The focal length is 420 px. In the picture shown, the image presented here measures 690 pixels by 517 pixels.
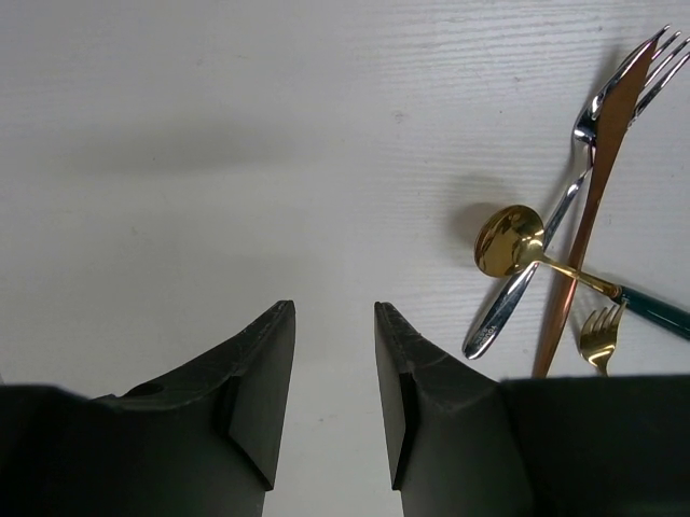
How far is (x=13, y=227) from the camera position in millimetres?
227

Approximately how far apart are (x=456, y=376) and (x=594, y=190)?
7.55 inches

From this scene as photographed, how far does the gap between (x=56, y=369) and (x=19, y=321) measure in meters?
0.037

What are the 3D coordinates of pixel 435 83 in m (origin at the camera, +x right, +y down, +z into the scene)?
(0.043, -0.089, 0.207)

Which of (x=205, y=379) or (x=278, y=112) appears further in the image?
(x=278, y=112)

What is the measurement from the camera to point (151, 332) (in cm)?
25.1

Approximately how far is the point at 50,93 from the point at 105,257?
8.6cm

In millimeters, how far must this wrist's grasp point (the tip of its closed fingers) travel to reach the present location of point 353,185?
94

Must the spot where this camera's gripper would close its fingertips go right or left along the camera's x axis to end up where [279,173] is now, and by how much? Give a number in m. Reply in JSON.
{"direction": "left", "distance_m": 0.030}

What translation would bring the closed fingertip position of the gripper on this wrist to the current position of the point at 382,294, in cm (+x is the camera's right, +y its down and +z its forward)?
(2.6, 0.1, 9.7)

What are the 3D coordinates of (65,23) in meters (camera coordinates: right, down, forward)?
(-0.131, -0.112, 0.193)

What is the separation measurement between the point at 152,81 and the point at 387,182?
0.414 ft

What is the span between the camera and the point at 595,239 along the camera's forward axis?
0.779 feet

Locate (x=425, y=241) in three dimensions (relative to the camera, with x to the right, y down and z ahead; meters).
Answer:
(0.043, -0.013, 0.236)

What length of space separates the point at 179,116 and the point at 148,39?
0.119 feet

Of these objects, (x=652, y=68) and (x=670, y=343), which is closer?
(x=652, y=68)

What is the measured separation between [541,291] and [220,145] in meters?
0.198

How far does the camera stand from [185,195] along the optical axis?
8.77 inches

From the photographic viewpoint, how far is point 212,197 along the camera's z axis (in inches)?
8.81

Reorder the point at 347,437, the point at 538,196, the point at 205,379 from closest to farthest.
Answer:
the point at 205,379 < the point at 538,196 < the point at 347,437

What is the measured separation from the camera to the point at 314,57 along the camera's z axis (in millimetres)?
201

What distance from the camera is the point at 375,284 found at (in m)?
0.244

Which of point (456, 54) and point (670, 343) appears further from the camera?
point (670, 343)

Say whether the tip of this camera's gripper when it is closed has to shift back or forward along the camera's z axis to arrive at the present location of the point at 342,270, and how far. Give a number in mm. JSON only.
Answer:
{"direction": "forward", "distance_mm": 91}

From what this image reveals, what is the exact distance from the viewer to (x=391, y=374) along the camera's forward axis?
0.092 meters

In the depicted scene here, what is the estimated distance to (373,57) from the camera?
20.2cm

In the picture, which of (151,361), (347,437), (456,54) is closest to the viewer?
(456,54)
